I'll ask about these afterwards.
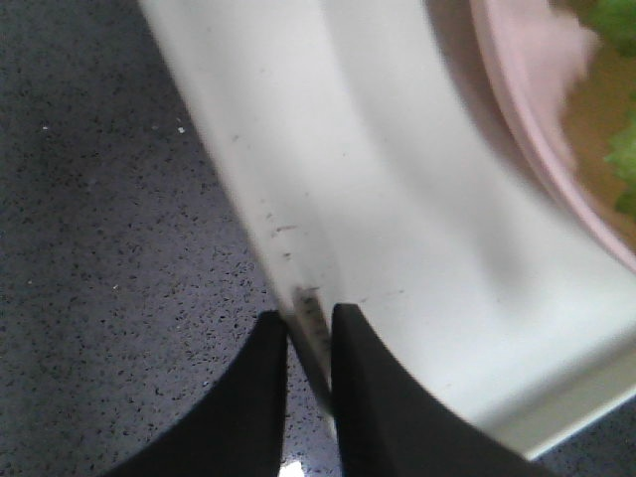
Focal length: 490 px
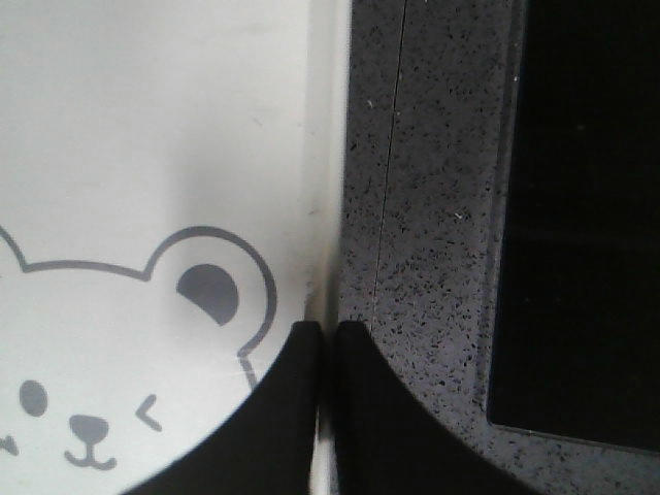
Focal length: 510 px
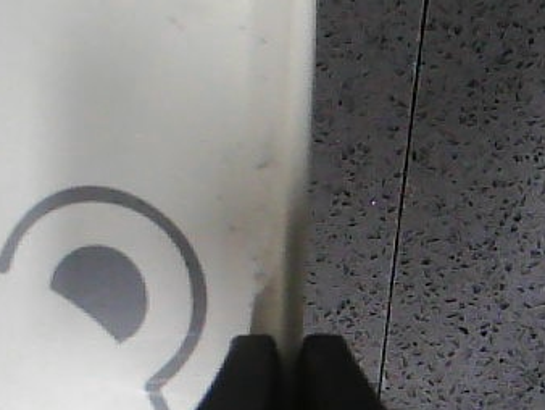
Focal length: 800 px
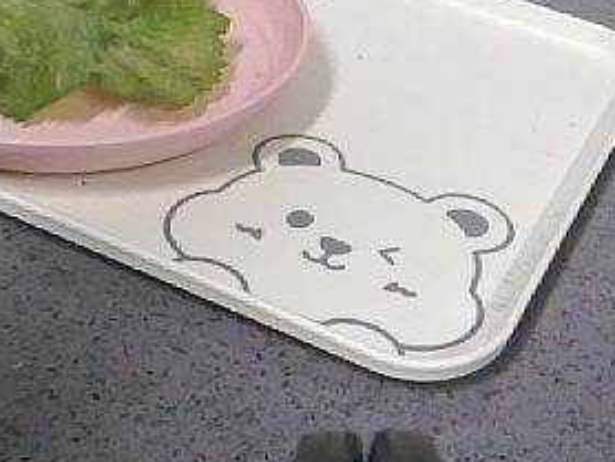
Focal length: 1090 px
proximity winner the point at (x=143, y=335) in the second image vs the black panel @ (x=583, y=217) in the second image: The point at (x=143, y=335) in the second image
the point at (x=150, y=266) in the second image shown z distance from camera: 144 millimeters
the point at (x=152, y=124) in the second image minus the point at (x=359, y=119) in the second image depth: -137 millimeters
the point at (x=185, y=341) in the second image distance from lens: 145 millimeters
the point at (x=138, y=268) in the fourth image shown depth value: 360 millimeters
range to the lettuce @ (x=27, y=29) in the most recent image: 431 millimeters
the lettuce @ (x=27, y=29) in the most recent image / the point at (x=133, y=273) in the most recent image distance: 123 millimeters
